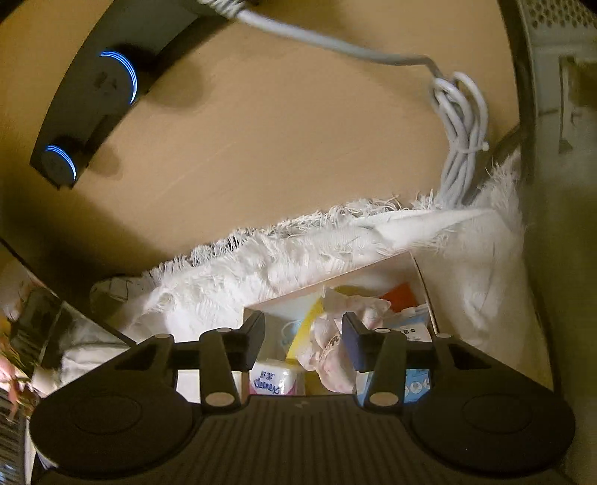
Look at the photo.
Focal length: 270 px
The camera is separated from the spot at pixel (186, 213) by 0.340m.
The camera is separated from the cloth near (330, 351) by 0.207m.
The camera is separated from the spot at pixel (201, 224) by 0.358m.
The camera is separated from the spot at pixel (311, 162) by 0.277m.
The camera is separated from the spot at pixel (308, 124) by 0.241m.
